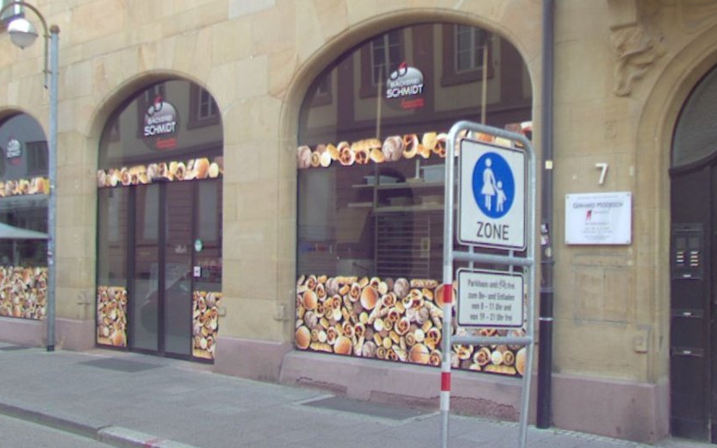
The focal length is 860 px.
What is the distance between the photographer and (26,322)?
13.3 meters

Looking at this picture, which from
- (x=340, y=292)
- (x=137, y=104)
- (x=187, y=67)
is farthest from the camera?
(x=137, y=104)

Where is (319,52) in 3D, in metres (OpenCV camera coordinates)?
(-0.43, -1.77, 9.13)

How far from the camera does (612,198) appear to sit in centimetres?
694

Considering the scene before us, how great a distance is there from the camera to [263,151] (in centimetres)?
959

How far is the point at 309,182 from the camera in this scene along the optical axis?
31.8ft

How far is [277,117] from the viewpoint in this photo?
373 inches

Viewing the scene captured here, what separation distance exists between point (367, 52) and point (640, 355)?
4920 millimetres

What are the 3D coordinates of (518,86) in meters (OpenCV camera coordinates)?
(2.17, -1.83, 11.95)

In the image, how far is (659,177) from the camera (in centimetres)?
675

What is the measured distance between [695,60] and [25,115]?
403 inches

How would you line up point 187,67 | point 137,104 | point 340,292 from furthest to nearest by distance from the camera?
point 137,104, point 187,67, point 340,292

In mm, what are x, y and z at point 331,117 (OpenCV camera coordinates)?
(-326, -1194, 9982)

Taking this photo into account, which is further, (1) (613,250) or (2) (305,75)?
(2) (305,75)

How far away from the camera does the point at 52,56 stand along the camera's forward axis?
12241 millimetres

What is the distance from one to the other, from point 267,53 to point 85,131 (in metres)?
3.81

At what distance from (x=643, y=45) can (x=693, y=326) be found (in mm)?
2132

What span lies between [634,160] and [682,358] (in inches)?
61.1

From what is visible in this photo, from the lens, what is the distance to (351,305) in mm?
8940

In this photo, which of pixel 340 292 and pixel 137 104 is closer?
pixel 340 292

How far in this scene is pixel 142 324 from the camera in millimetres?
11590

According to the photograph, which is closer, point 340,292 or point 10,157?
point 340,292

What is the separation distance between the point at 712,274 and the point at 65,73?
9.40 m
